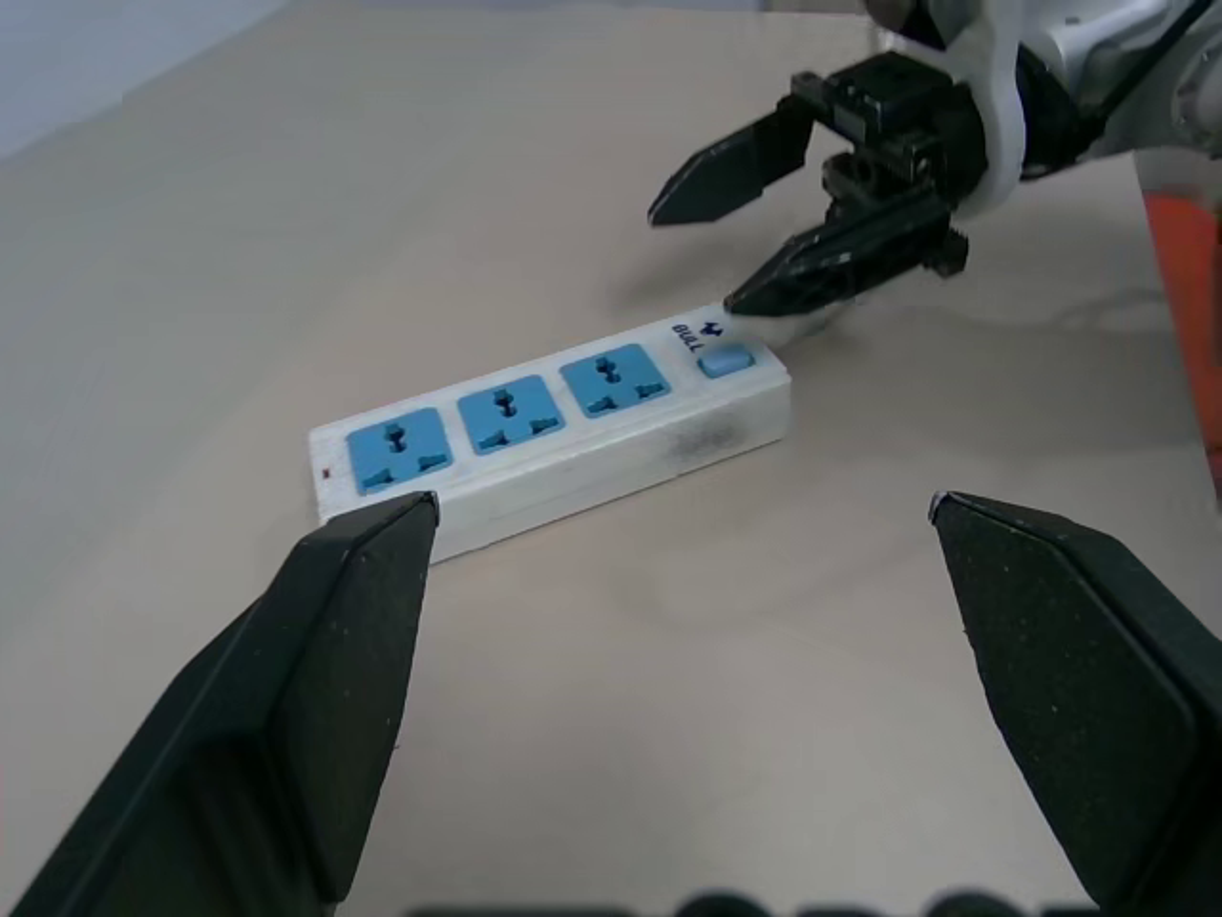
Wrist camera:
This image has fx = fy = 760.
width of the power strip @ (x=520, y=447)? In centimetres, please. 6.2 centimetres
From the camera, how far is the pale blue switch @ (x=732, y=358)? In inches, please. 11.1 inches
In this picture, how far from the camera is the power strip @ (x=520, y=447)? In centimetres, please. 26.7 centimetres
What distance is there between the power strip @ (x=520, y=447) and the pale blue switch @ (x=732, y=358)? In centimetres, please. 8.5 centimetres
